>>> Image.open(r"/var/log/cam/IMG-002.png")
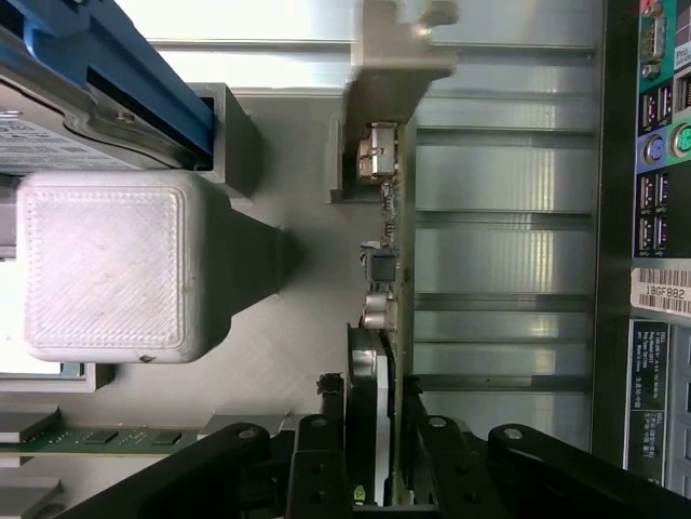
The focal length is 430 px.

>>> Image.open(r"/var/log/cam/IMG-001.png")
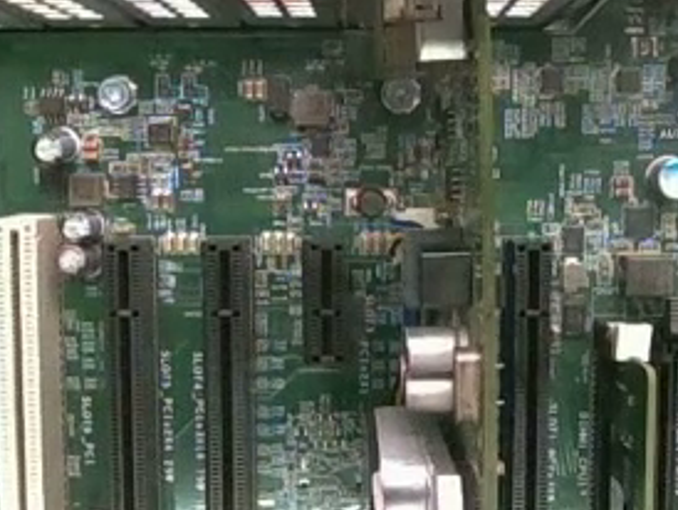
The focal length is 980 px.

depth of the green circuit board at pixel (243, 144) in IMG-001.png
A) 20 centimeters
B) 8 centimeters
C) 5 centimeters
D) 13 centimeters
A
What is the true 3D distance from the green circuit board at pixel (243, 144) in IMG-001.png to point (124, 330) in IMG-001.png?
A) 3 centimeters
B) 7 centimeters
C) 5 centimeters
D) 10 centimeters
C
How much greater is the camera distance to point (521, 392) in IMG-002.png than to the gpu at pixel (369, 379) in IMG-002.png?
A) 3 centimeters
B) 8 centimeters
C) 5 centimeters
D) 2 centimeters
B
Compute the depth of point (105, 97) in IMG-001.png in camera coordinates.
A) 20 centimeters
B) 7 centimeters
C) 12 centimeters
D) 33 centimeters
A
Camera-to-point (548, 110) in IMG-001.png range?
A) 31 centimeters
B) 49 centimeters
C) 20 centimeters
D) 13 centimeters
C
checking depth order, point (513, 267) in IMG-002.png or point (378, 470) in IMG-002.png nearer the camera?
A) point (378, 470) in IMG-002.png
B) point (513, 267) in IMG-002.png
A
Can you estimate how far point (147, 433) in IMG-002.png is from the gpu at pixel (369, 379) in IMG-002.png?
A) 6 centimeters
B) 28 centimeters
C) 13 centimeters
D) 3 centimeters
C
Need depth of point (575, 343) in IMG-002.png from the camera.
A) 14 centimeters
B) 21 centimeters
B
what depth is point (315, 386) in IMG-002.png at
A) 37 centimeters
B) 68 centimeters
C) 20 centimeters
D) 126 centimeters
C
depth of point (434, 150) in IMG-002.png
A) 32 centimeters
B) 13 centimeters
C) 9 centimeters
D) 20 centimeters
D
